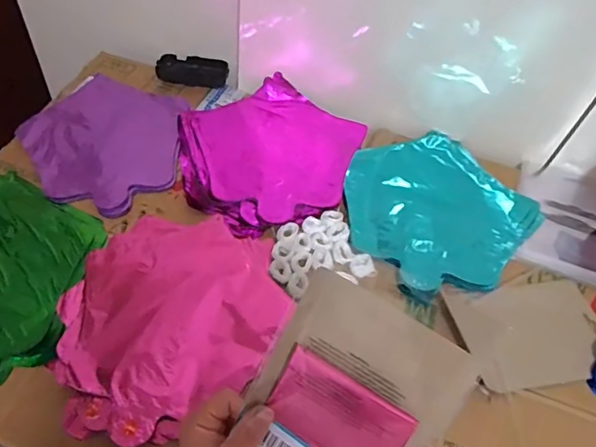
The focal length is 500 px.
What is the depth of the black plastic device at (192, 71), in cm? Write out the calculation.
Edges: (155, 67), (228, 75)
Physical size ~ 11.6 cm
Size in the image = sqrt((228 - 155)**2 + (75 - 67)**2) = 73 px
Depth = focal length * physical size / size in the image = 500 * 11.6 / 73 = 79.5 cm
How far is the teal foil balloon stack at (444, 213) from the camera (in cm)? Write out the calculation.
Edges: (352, 157), (502, 270)
Physical size ~ 23.3 cm
Size in the image = sqrt((502 - 352)**2 + (270 - 157)**2) = 188 px
Depth = focal length * physical size / size in the image = 500 * 23.3 / 188 = 62.0 cm
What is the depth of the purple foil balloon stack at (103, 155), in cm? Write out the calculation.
Edges: (18, 127), (176, 175)
Physical size ~ 22.8 cm
Size in the image = sqrt((176 - 18)**2 + (175 - 127)**2) = 165 px
Depth = focal length * physical size / size in the image = 500 * 22.8 / 165 = 69.1 cm
